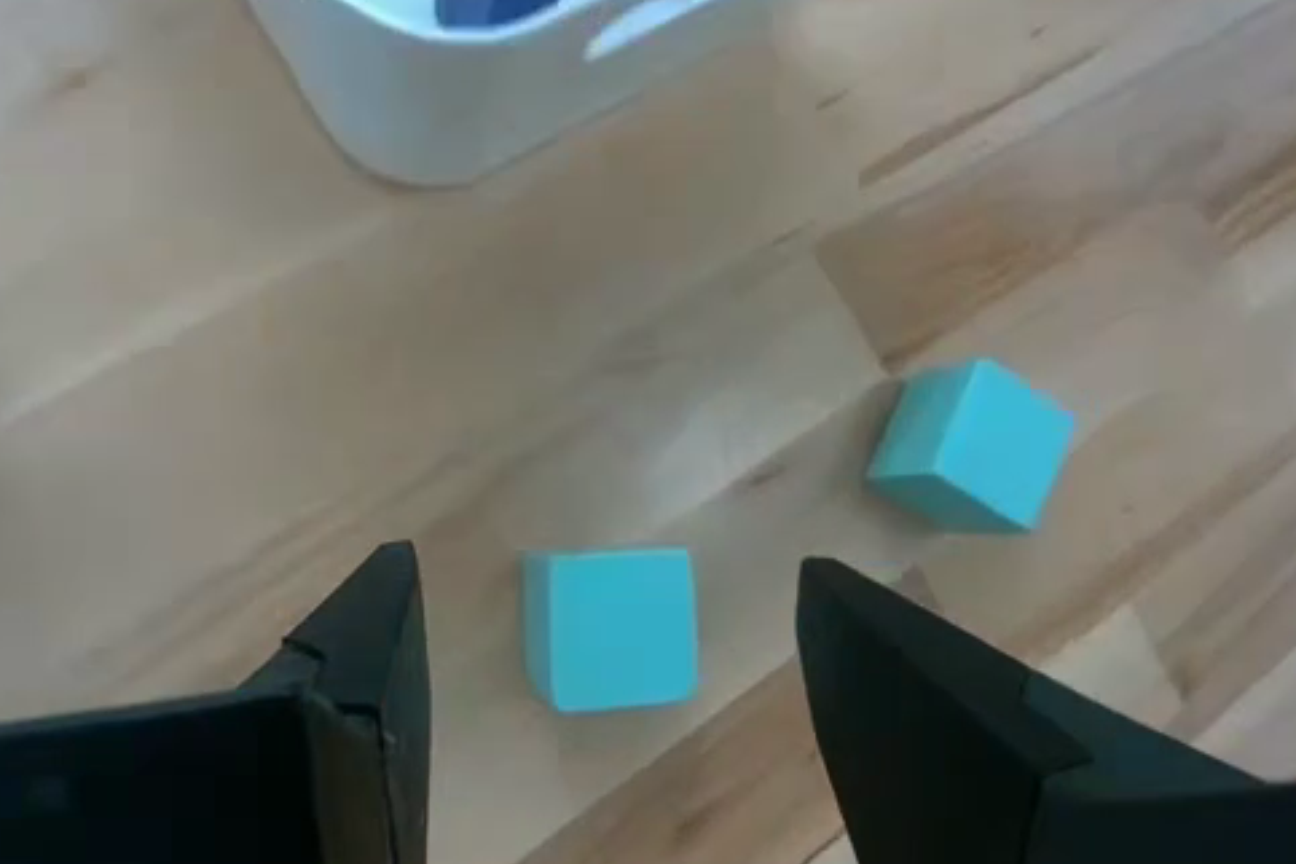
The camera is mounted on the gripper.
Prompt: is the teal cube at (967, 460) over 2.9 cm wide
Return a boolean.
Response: True

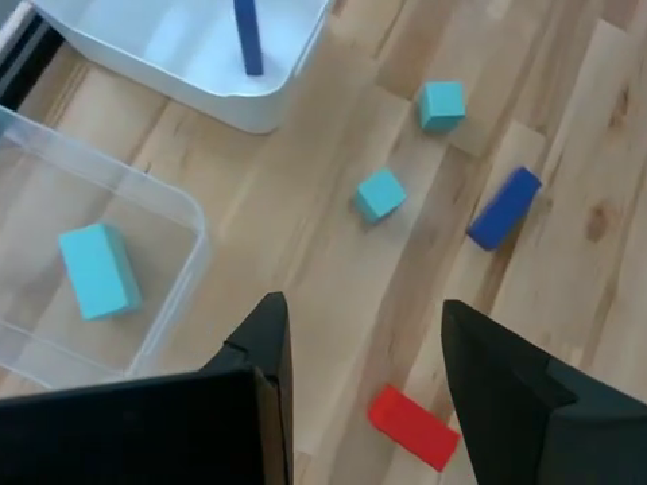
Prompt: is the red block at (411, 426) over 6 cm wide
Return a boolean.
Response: False

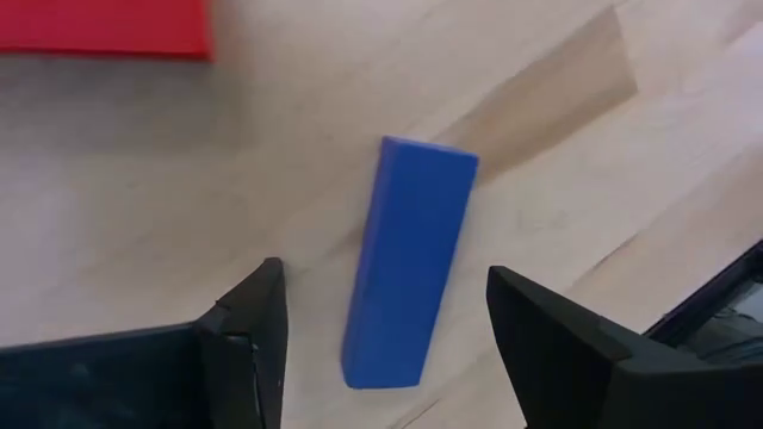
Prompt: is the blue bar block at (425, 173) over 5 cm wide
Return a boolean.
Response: False

